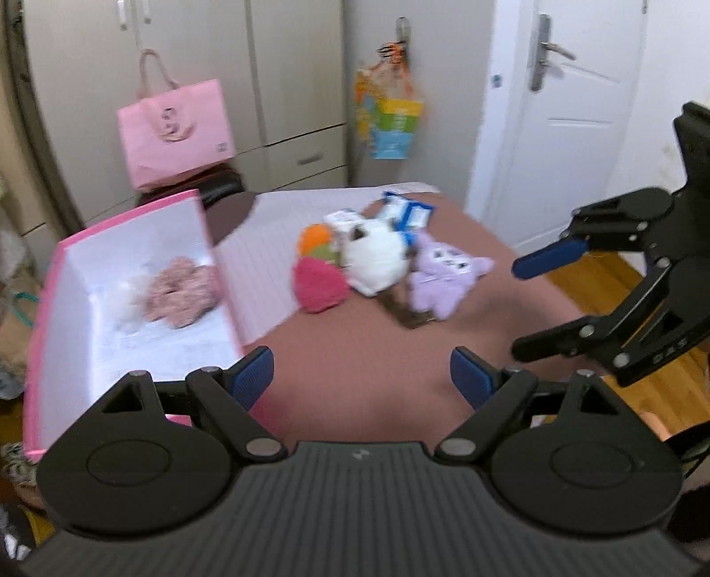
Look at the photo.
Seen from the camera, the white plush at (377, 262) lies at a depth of 36 cm.
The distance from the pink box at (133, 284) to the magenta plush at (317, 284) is 22 cm.
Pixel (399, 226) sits 45 cm from the camera.
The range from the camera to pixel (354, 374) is 32 cm.
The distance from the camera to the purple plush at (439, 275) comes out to 37 cm.
